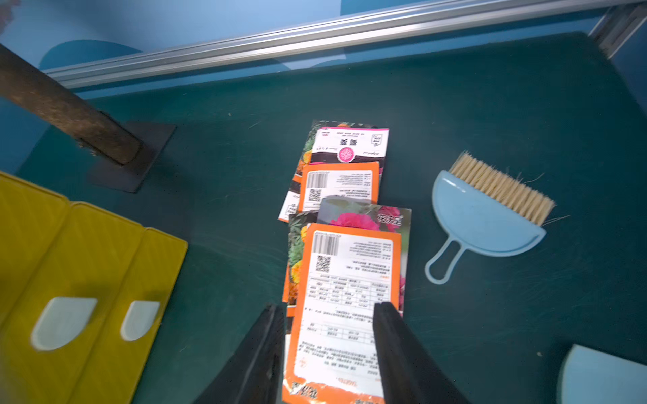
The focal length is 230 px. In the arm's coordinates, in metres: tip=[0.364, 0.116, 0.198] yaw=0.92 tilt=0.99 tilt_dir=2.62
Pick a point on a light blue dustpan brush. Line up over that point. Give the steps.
Light blue dustpan brush: pixel (486, 217)
Spot straight below the gripper: (360, 329)
Error right in the image ≈ 0.158 m
Error up in the image ≈ 0.111 m
Image right, in the arm's axes = (cos(yaw), sin(yaw)) = (cos(0.92), sin(0.92)) = (0.606, 0.796)
Image up, in the arm's axes = (-sin(yaw), cos(yaw)) = (-0.796, 0.606)
Move = error right × image right + error up × image up = 0.158 × (0.606, 0.796) + 0.111 × (-0.796, 0.606) = (0.007, 0.193) m
Goal = tip + move = (0.364, 0.116) + (0.007, 0.193) = (0.371, 0.309) m
Length of the move = √(0.007² + 0.193²) = 0.193 m
Already lined up (within 0.02 m)? 0.193 ≥ 0.02, so no
